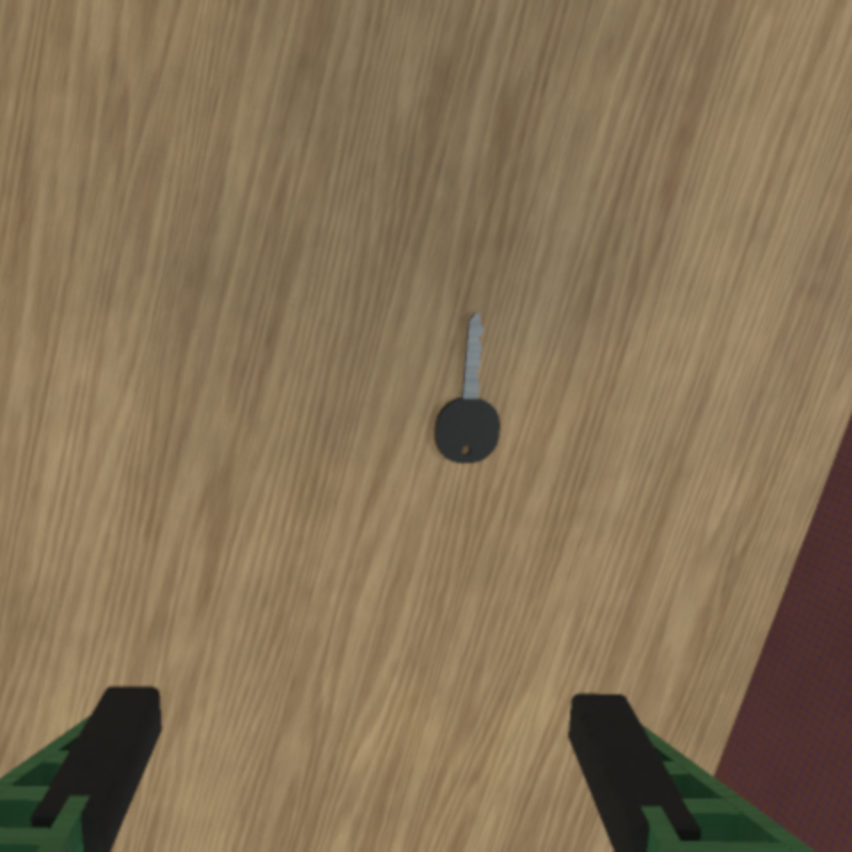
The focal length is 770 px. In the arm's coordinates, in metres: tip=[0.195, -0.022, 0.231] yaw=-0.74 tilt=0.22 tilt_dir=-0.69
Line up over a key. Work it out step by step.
Key: at (469, 410)
Spot straight below the gripper: (264, 442)
Error right in the picture ≈ 0.080 m
Error up in the picture ≈ 0.011 m
Picture right, in the arm's axes = (cos(yaw), sin(yaw)) = (cos(-0.74), sin(-0.74)) = (0.738, -0.674)
Picture up, in the arm's axes = (-sin(yaw), cos(yaw)) = (0.674, 0.738)
Move = error right × picture right + error up × picture up = 0.080 × (0.738, -0.674) + 0.011 × (0.674, 0.738) = (0.066, -0.046) m
New position = tip + move = (0.195, -0.022) + (0.066, -0.046) = (0.261, -0.068) m
Distance to move = √(0.066² + (-0.046)²) = 0.080 m
Already lined up (within 0.02 m)? 0.080 ≥ 0.02, so no
